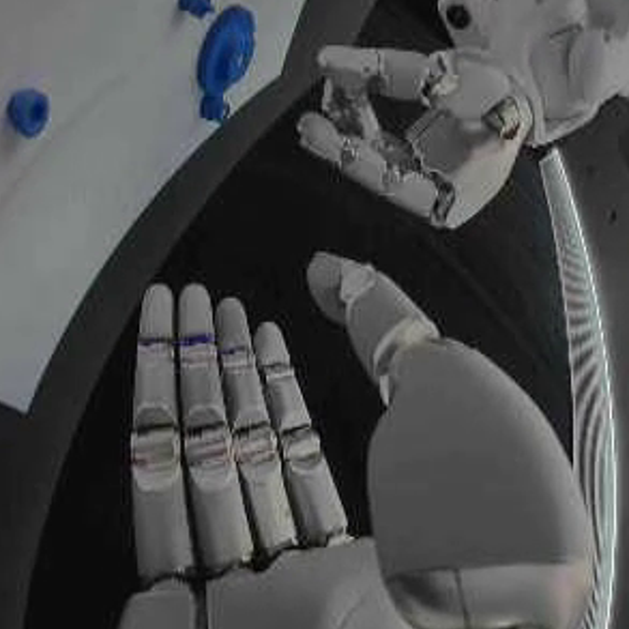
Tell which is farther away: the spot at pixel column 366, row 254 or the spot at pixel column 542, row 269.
The spot at pixel column 542, row 269.

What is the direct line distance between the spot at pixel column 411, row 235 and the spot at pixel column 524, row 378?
Approx. 68.6 centimetres.

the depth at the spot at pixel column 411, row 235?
Approx. 96.2 centimetres.

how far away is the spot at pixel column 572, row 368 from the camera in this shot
Approx. 118.2 centimetres.

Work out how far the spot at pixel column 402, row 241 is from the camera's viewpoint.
Approx. 93.4 centimetres.

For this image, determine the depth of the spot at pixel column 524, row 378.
Approx. 97.5 centimetres.

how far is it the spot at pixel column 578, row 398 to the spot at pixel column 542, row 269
Approx. 63.8 centimetres.

